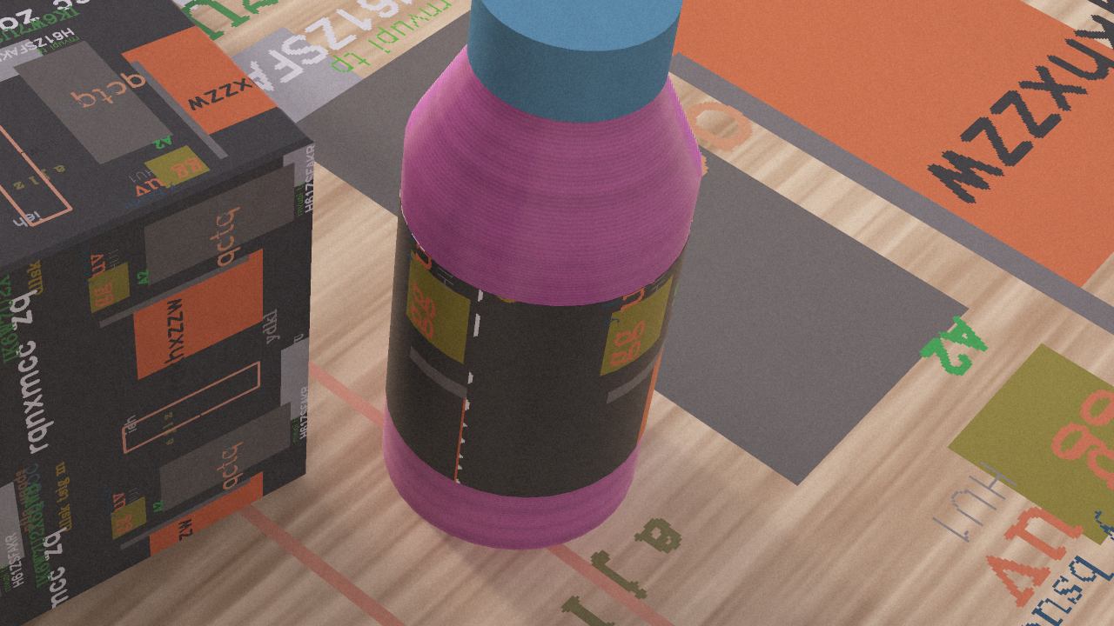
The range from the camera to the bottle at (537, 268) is 27.9 centimetres.
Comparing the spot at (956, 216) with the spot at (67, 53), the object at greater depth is the spot at (956, 216).
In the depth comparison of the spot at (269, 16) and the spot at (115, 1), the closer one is the spot at (115, 1).
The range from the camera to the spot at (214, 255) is 27.9 centimetres.
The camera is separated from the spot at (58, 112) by 27.5 centimetres.
